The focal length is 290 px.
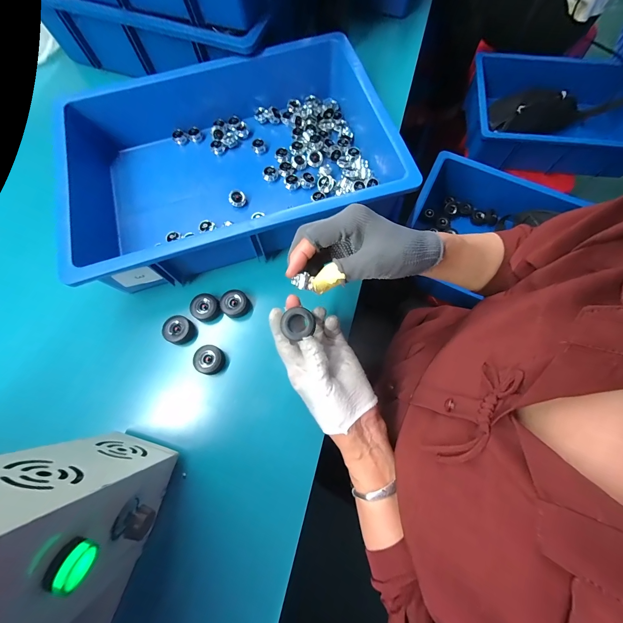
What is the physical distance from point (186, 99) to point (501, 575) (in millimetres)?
668

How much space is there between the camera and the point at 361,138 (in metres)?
0.466

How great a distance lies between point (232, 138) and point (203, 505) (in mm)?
577

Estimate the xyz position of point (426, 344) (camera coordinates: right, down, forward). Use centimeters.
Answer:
(16.8, 4.8, 41.6)

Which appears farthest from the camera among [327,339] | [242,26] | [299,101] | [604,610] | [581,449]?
[299,101]

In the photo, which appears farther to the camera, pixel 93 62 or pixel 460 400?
pixel 93 62

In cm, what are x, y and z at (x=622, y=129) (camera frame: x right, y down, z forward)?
(84.6, -49.5, 77.8)

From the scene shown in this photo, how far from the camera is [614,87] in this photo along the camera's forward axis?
770 mm

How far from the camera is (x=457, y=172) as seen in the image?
651 mm

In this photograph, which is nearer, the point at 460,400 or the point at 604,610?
the point at 604,610

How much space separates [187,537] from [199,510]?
3.2cm

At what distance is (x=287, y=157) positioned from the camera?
0.467 m

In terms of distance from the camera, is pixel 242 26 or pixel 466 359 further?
pixel 242 26

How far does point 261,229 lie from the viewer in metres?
0.346

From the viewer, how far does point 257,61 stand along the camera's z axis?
42.5 cm

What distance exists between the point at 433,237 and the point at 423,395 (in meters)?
0.173

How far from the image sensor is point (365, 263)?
0.279 m

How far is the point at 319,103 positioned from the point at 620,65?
2.918ft

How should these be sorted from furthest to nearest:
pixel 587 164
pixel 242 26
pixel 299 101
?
pixel 587 164
pixel 299 101
pixel 242 26

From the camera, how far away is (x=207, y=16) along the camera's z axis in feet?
1.357

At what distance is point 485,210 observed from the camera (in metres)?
0.688

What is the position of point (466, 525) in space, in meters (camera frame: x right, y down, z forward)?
(0.119, 0.164, 0.220)

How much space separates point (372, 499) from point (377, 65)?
80.4 centimetres
